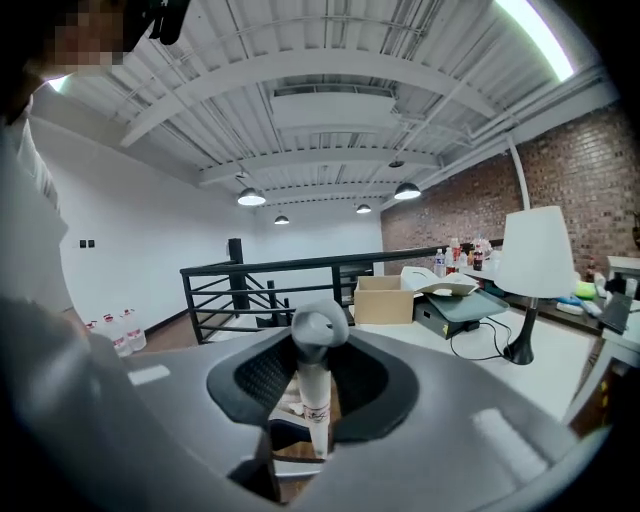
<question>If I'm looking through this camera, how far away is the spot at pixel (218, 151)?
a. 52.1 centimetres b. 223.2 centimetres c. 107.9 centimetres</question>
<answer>b. 223.2 centimetres</answer>
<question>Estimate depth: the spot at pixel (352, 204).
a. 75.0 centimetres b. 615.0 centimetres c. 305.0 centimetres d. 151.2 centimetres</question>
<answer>b. 615.0 centimetres</answer>
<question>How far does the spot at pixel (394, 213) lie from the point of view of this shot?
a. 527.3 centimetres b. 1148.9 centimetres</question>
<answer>a. 527.3 centimetres</answer>
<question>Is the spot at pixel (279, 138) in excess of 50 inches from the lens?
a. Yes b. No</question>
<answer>a. Yes</answer>
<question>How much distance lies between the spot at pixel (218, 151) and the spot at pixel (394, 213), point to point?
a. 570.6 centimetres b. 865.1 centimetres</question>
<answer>a. 570.6 centimetres</answer>
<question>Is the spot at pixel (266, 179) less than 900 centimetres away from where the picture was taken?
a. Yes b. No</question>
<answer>a. Yes</answer>
